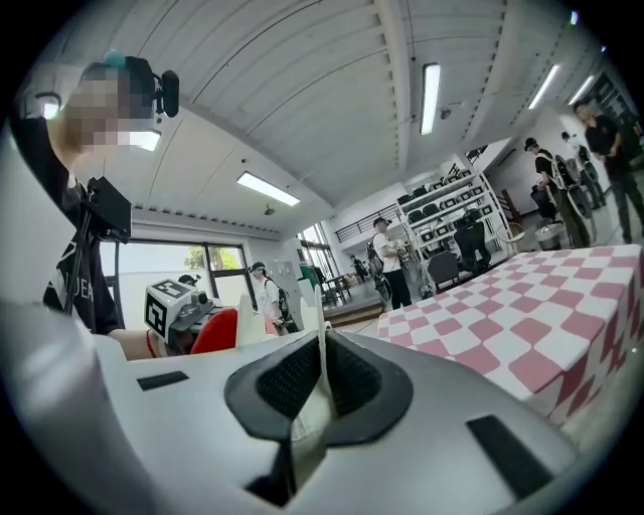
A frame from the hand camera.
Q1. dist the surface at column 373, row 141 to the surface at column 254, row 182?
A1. around 2.09 meters

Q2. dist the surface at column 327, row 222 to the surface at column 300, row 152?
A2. around 3.25 meters

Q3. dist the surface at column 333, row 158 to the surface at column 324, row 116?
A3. around 0.87 meters

